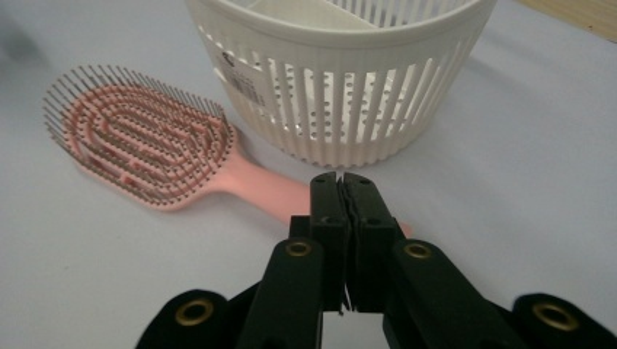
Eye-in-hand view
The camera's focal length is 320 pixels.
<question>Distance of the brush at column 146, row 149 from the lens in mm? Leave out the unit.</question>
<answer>194</answer>
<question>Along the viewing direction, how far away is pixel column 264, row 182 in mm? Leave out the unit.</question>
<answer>167</answer>
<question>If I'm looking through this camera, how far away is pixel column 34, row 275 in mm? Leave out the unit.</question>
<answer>174</answer>
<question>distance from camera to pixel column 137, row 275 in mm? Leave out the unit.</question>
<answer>170</answer>
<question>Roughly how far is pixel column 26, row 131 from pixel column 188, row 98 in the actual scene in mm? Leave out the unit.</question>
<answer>117</answer>
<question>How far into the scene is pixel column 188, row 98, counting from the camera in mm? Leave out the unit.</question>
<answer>229</answer>
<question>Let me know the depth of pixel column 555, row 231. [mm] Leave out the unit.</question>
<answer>168</answer>
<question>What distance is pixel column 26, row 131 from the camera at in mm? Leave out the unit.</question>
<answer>225</answer>
